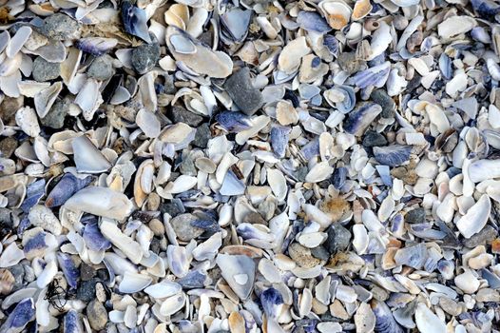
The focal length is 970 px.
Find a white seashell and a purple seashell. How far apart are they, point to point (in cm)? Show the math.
White seashell: pixel (100, 203), depth ≈ 60.2 cm
Purple seashell: pixel (66, 189), depth ≈ 60.7 cm
Offset in the image plane ≈ 2.4 cm
Depth offset = 60.7 - 60.2 = 0.5 cm
Straight-line distance = sqrt(offset in the image plane^2 + depth offset^2) = sqrt(2.4^2 + 0.5^2) = 2.5 cm
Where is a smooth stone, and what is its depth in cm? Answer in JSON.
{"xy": [243, 91], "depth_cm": 62.0}
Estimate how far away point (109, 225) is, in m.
0.605
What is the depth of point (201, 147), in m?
0.626
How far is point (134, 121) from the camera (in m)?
0.617
